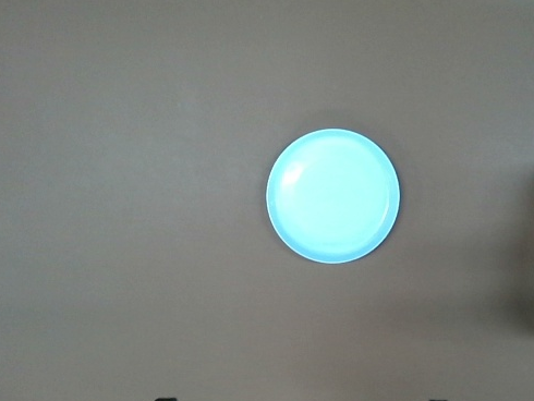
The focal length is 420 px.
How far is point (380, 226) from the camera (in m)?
0.601
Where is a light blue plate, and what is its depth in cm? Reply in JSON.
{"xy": [334, 194], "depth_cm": 60.0}
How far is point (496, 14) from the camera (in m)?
0.567
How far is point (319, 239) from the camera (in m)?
0.611
